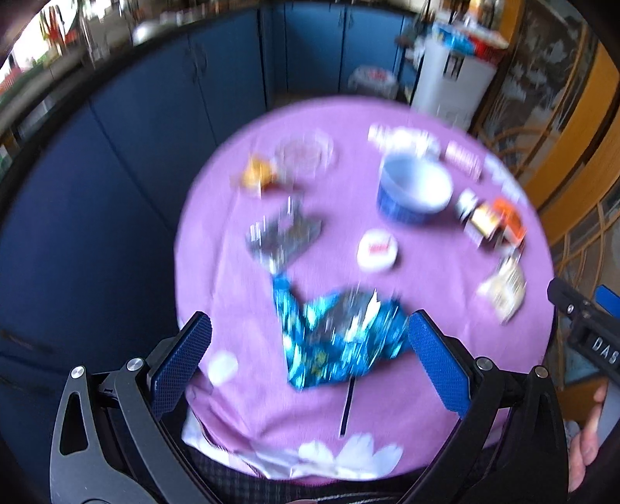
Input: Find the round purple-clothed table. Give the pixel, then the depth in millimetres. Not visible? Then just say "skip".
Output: (x=240, y=388), 177 millimeters
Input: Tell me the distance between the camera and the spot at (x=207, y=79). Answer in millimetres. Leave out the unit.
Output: 541
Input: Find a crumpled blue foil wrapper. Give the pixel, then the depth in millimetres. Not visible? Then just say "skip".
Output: (x=333, y=333), 189 millimeters
